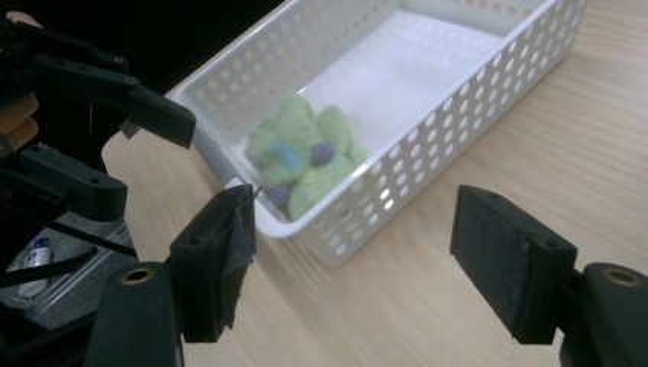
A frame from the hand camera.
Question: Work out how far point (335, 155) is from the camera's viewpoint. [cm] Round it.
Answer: Approximately 25 centimeters

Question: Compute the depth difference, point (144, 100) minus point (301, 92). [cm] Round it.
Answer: Approximately -17 centimeters

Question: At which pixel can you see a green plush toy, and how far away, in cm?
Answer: (306, 162), 25 centimeters

